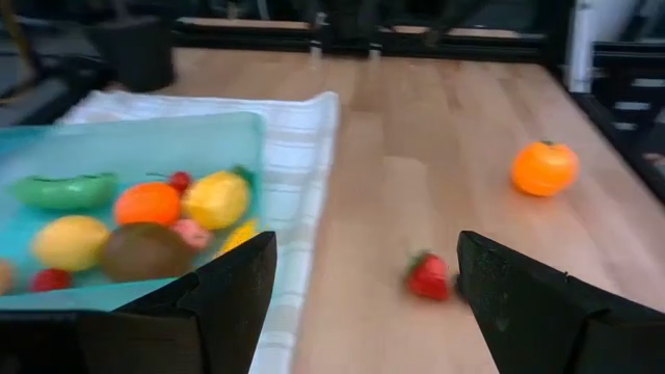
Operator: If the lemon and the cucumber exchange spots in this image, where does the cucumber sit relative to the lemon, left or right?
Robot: Right
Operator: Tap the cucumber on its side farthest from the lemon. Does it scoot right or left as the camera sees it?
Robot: Right
